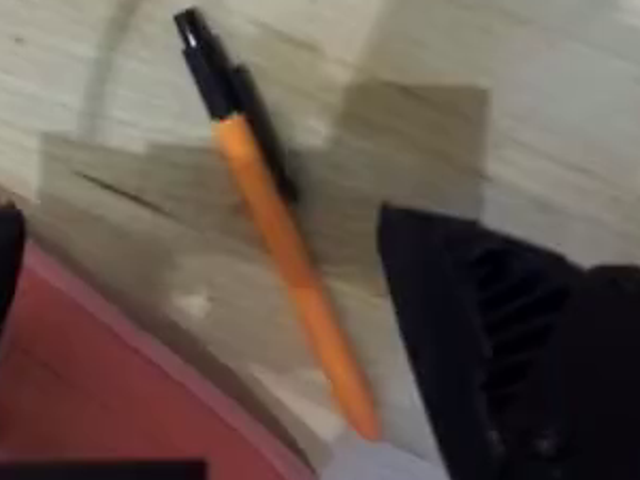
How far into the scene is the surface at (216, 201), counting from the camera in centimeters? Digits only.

24.1

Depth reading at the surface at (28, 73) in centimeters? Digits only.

23.1

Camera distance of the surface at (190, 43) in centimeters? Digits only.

21.7

